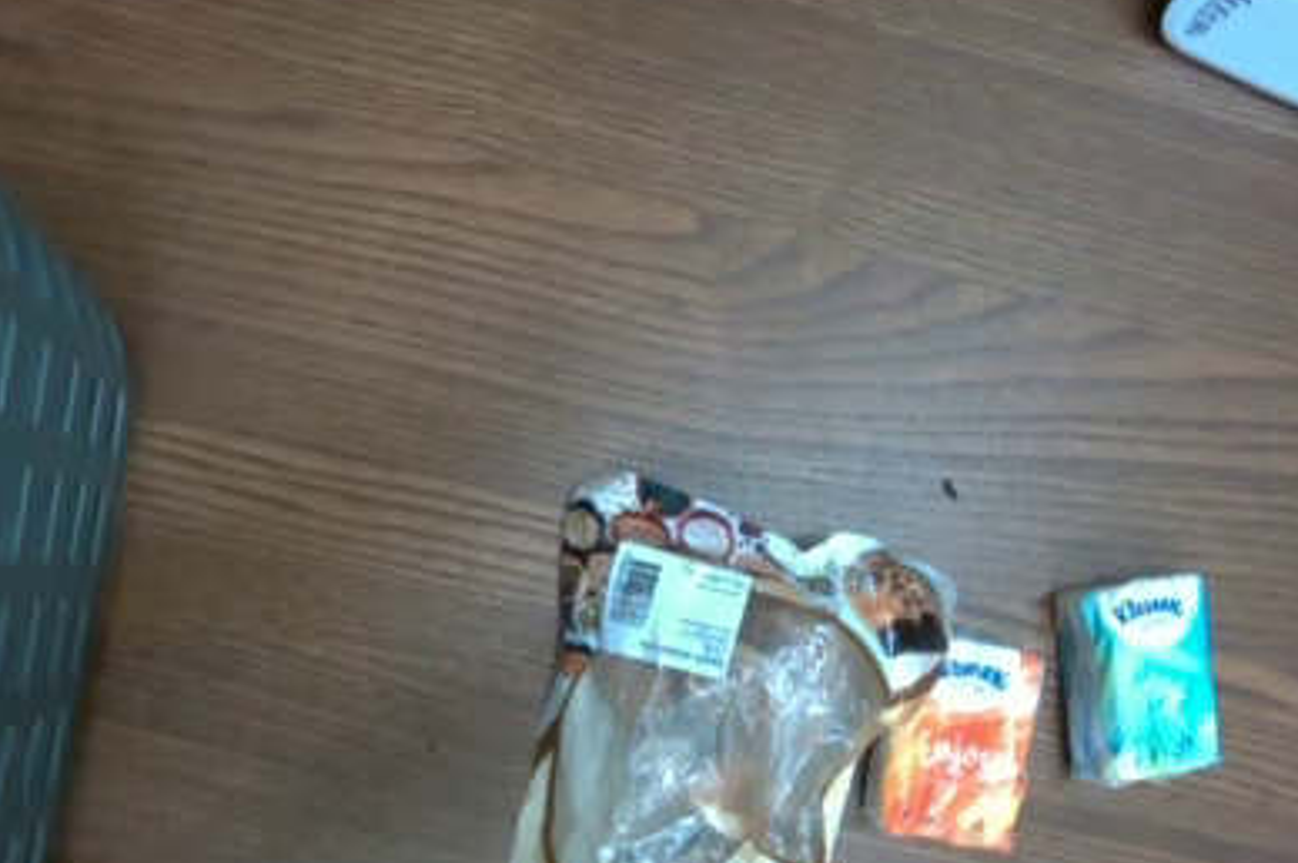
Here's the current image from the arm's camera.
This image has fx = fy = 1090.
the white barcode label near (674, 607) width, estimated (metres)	0.05
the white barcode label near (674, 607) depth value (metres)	0.38
